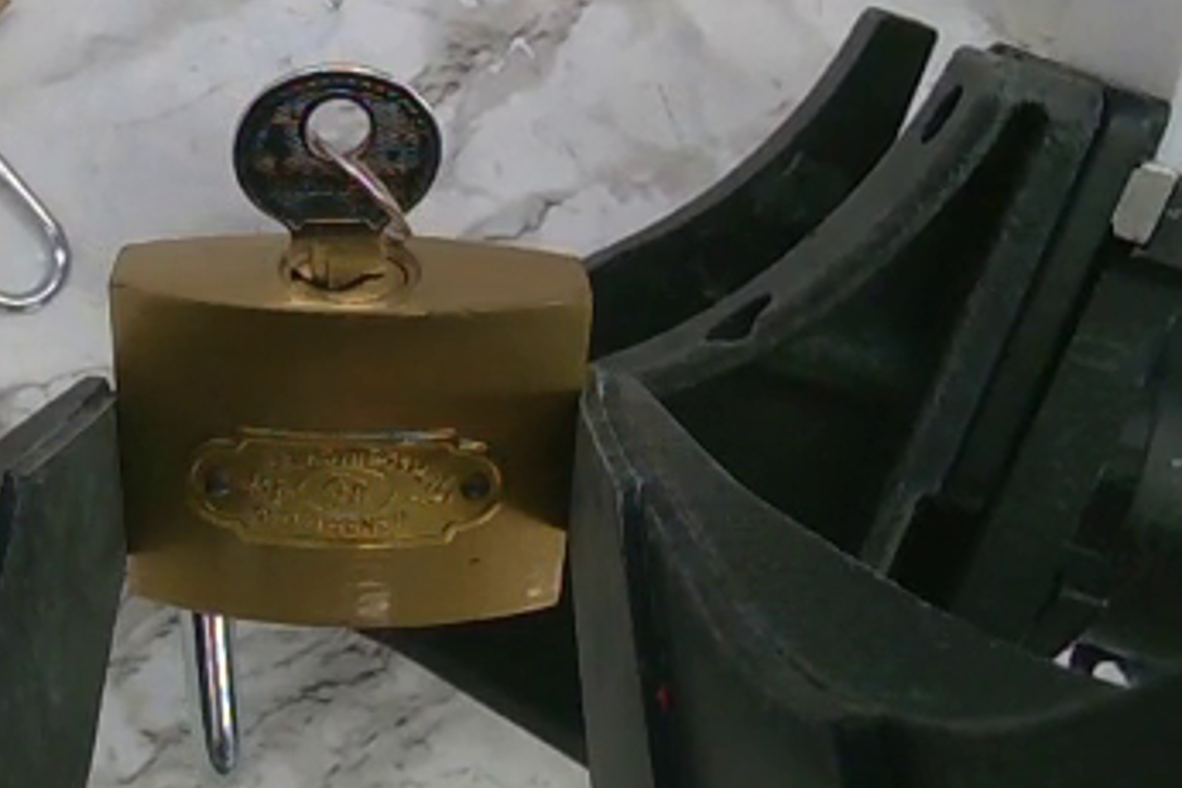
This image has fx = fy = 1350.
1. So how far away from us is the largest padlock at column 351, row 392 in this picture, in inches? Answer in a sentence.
Seen from the camera, the largest padlock at column 351, row 392 lies at a depth of 5.1 in.
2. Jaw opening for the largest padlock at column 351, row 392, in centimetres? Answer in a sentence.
Width-wise, the largest padlock at column 351, row 392 comes in at 4.7 cm.
